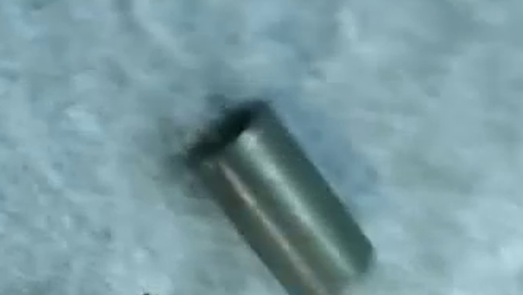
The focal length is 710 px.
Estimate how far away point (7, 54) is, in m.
0.126
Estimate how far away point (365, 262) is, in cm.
12.8
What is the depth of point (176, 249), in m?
0.141
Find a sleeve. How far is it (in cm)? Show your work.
Pixel: (282, 199)
Endpoints: (215, 119), (347, 288)
Size in the image = √((347 − 215)² + (288 − 119)²) = 214 px
Actual size ≈ 3.8 cm
Depth = focal length × actual size ÷ size in the image = 710 × 3.8 ÷ 214 = 12.6 cm
